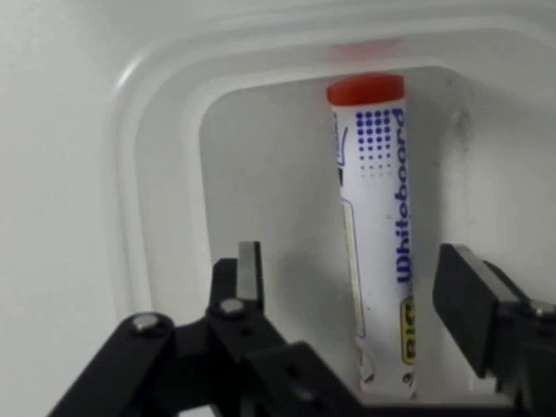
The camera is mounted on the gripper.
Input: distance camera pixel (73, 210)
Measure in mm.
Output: The camera is 179mm from pixel (73, 210).
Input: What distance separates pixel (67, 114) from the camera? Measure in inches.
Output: About 6.8in from the camera.
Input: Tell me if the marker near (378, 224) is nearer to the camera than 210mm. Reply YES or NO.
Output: YES.
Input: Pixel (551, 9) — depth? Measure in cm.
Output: Looks like 16.8cm.
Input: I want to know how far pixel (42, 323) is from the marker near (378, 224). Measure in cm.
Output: It's about 11.4cm.
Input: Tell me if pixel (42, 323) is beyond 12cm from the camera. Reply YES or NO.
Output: YES.
